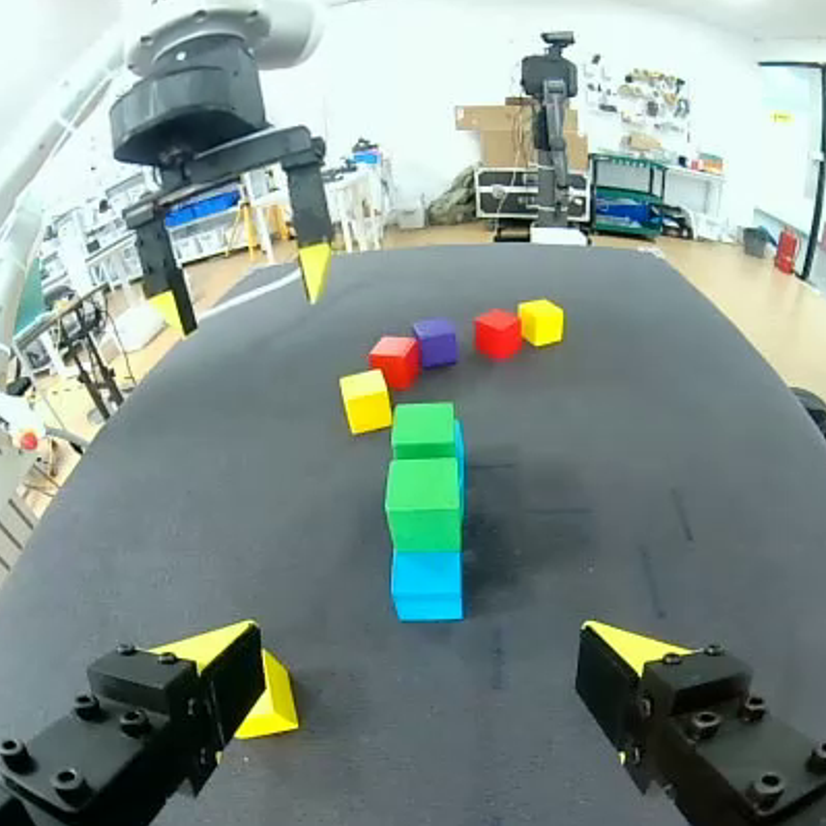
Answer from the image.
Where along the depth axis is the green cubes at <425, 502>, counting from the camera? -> About 176 millimeters from the camera.
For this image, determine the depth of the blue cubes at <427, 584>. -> Close to 184 millimeters.
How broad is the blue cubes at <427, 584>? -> roughly 32 millimeters
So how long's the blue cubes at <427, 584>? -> About 106 millimeters, I think.
